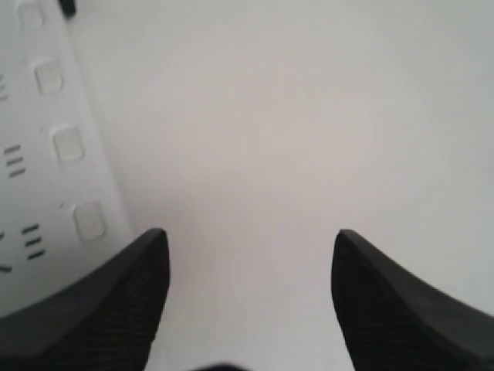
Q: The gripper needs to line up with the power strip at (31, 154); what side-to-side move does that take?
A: left by 10.8cm
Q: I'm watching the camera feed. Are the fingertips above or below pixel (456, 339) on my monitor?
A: above
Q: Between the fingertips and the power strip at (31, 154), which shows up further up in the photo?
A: the power strip at (31, 154)
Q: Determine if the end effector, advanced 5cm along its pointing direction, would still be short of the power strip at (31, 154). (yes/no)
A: yes
